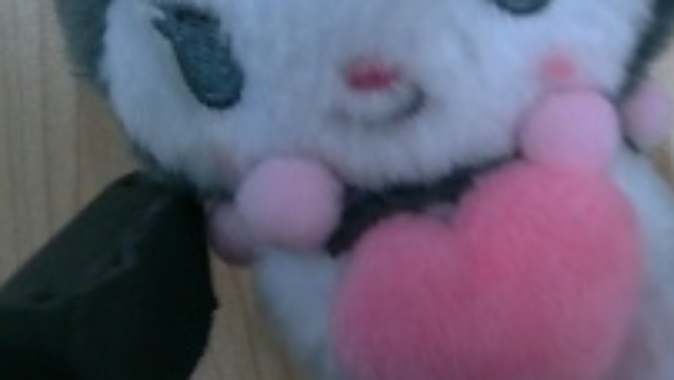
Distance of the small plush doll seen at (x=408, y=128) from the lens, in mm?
about 68 millimeters
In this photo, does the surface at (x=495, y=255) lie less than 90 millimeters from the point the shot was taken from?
yes
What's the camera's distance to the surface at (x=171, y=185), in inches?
about 3.3 inches
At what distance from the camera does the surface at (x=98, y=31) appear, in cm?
about 7.4 centimeters
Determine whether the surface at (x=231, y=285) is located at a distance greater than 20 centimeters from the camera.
no
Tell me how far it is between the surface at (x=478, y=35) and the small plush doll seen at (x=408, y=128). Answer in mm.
about 11 millimeters
